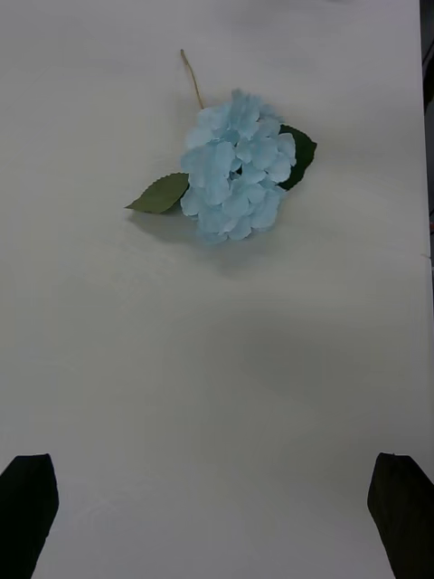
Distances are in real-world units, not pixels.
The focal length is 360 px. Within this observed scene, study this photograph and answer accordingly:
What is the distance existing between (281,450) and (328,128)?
42.7cm

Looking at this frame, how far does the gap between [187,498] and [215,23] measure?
64.2cm

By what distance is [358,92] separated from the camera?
0.53m

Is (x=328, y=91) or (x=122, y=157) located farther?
(x=328, y=91)

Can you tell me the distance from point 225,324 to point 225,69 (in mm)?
378

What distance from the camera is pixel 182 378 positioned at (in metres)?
0.36

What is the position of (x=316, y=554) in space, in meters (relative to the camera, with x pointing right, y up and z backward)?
(0.095, -0.249, -0.330)

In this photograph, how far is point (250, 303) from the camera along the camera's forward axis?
400 mm

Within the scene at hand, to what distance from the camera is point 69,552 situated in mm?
306

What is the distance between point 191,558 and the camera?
0.32 m

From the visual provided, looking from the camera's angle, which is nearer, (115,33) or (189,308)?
(189,308)

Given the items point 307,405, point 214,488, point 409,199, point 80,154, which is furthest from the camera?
point 409,199

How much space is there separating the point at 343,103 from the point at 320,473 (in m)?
0.49

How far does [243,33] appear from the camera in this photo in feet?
1.76

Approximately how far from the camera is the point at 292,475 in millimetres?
349

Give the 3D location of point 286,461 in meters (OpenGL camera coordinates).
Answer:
(0.071, -0.172, -0.352)

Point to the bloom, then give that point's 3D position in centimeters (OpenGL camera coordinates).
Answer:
(235, 168), at (2.0, 11.9, -34.8)

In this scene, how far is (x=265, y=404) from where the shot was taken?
36.7cm
